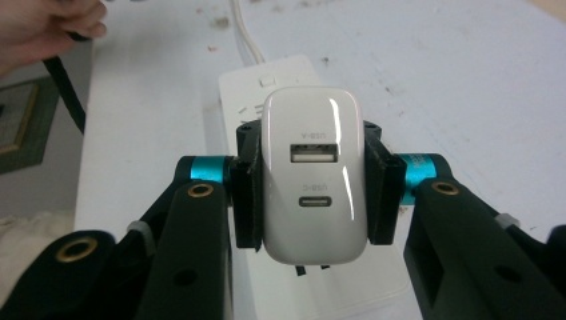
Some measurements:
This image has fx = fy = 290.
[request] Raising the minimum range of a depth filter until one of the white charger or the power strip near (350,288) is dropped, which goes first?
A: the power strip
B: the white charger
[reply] B: the white charger
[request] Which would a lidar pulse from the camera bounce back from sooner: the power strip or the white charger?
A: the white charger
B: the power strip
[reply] A: the white charger
